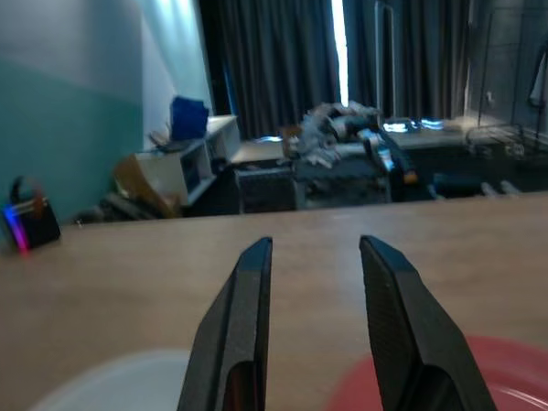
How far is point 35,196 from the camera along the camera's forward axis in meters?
0.605

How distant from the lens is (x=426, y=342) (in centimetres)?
7.0

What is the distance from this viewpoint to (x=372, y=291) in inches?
3.62

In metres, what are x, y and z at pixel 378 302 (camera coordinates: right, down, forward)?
(0.024, 0.023, 0.087)

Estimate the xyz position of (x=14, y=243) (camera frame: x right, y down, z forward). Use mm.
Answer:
(-403, 58, 580)

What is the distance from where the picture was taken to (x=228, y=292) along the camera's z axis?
77 mm

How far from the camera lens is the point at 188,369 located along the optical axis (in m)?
0.074

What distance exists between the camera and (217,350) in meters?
0.069

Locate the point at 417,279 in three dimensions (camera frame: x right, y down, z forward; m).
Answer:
(0.031, 0.016, 0.082)

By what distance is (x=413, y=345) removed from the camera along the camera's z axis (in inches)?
2.77

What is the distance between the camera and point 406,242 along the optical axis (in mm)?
448

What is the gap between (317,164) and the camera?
1.692 metres
